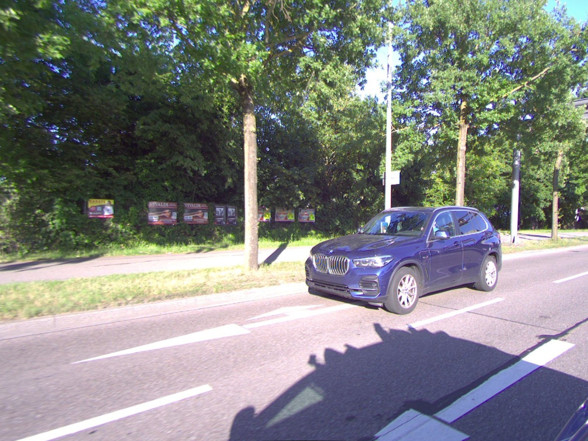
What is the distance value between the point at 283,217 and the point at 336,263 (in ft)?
43.7

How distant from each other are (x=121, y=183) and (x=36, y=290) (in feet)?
23.7

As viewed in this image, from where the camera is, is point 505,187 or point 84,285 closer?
point 84,285

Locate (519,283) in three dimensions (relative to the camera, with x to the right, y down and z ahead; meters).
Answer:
(5.13, 1.39, 8.14)

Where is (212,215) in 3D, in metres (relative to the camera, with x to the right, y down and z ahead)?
(-3.53, -0.22, 16.11)

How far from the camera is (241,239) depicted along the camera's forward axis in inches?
669

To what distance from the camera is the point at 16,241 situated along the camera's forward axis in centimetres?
1163

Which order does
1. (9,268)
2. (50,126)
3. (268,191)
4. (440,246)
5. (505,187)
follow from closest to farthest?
(440,246) < (9,268) < (50,126) < (268,191) < (505,187)

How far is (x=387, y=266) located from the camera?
556cm

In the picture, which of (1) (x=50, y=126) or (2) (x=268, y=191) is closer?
(1) (x=50, y=126)

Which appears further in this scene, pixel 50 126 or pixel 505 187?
pixel 505 187

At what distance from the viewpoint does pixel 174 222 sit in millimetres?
14745

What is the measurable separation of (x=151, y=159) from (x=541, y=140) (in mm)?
16172

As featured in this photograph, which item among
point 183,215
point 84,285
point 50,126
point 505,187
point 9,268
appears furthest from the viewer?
point 505,187

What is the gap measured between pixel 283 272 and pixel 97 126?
951 cm

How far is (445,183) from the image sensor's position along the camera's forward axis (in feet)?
109

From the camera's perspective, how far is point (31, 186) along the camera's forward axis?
36.3 ft

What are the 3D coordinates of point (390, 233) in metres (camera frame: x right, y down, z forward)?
(1.80, 0.23, 6.75)

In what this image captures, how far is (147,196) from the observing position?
45.8 feet

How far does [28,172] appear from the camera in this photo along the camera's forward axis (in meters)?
10.9

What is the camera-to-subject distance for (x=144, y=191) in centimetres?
1410

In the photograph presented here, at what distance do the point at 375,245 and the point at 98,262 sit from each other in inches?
301

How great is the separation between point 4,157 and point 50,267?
376 cm
